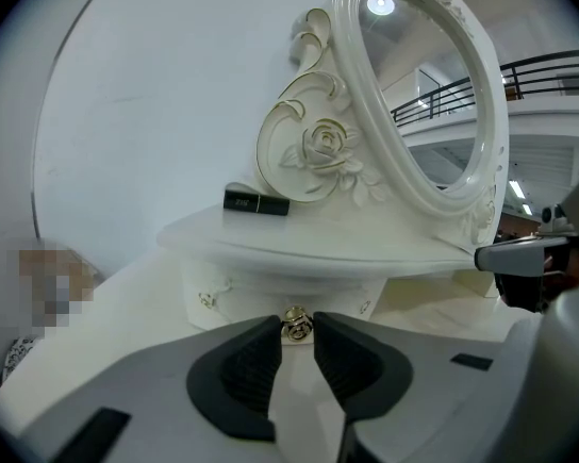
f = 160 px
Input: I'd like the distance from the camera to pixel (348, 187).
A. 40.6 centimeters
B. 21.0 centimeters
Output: B. 21.0 centimeters
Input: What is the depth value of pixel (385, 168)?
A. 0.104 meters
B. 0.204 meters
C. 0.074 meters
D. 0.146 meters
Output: B. 0.204 meters
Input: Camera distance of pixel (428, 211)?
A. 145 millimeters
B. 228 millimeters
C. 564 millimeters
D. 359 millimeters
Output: B. 228 millimeters
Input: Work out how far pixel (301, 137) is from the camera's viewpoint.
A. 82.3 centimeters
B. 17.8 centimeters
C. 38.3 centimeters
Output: B. 17.8 centimeters
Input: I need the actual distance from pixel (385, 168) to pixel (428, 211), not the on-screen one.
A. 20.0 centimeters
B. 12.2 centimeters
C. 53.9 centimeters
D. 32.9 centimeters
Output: B. 12.2 centimeters
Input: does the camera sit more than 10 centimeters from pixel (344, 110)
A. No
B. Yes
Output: B. Yes
